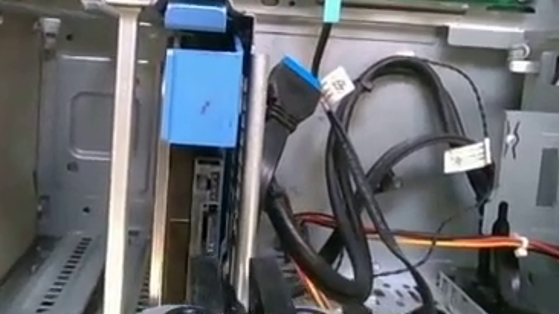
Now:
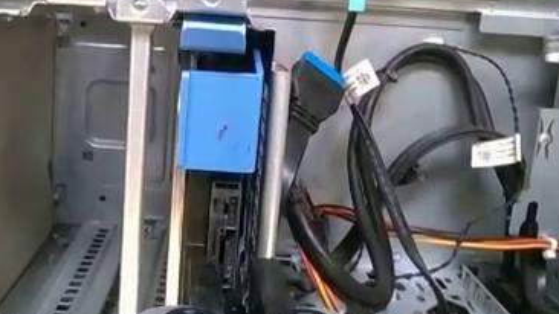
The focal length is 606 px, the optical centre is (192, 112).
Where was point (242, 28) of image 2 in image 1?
[223, 9]
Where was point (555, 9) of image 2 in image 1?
[517, 23]
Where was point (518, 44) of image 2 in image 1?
[485, 58]
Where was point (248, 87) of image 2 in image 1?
[229, 64]
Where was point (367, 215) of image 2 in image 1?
[346, 219]
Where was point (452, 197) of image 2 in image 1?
[427, 203]
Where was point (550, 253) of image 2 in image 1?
[522, 251]
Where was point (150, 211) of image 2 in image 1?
[133, 222]
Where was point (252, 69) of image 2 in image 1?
[233, 49]
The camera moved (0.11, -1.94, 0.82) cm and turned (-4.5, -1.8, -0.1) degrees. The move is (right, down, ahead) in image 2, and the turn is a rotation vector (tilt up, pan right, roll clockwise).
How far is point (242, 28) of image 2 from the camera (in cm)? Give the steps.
In image 1: (223, 9)
Lens distortion: small
Without the rotation = (223, 9) rotated by (4.5, 1.8, 0.1) degrees = (243, -41)
Parallax in y = -41 - 28 = -69 px
Pixels from centre = -41 - 112 = -153 px
Depth = (focal length * move down - pixels from centre * move ahead) / parallax = (606 * (-1.94) - (-153) * 0.82) / (-69) = (-1175.64 - (-125.46)) / (-69) = -1050.18 / (-69) = 15.2 cm
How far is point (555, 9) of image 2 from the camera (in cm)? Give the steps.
In image 1: (517, 23)
Lens distortion: small
Without the rotation = (517, 23) rotated by (4.5, 1.8, 0.1) degrees = (547, -28)
Parallax in y = -28 - 9 = -37 px
Pixels from centre = -28 - 112 = -140 px
Depth = (focal length * move down - pixels from centre * move ahead) / parallax = (606 * (-1.94) - (-140) * 0.82) / (-37) = (-1175.64 - (-114.8)) / (-37) = -1060.84 / (-37) = 28.7 cm
